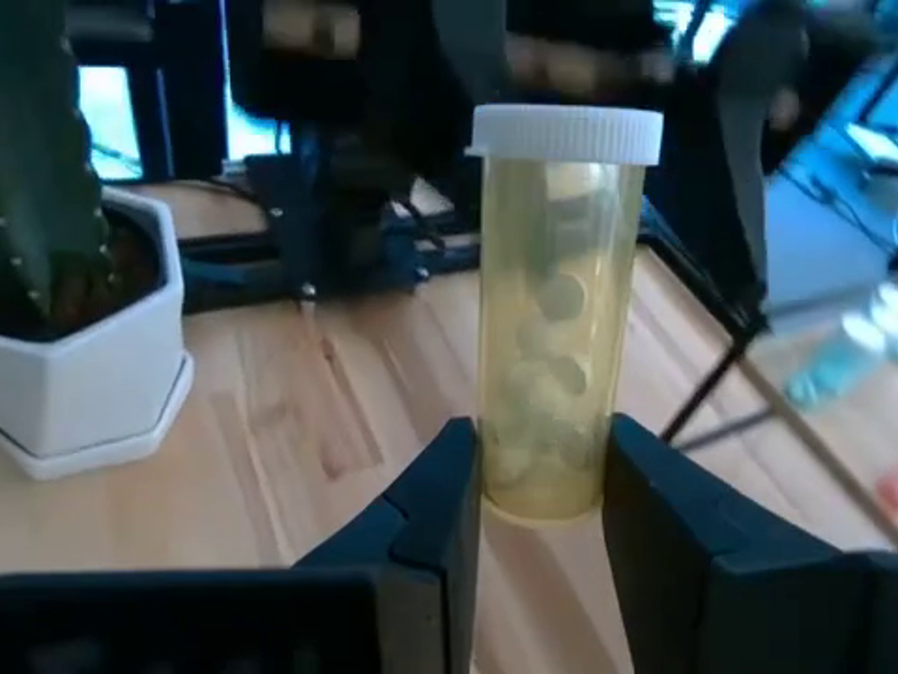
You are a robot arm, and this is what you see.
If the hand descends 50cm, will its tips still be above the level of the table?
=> No.
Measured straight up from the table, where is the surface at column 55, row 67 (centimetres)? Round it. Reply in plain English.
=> It's 26cm up.
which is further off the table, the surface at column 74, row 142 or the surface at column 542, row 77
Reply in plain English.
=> The surface at column 542, row 77 is higher.
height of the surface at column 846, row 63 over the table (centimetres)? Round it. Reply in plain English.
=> Its height is 34cm.
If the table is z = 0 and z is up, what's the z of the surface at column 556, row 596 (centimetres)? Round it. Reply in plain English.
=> Its height is 0cm.
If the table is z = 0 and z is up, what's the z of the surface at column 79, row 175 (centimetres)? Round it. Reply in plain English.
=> Its height is 20cm.
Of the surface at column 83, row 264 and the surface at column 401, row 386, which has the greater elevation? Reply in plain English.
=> It's the surface at column 83, row 264.
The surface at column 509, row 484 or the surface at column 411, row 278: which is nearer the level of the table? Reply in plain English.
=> The surface at column 411, row 278 is lower.
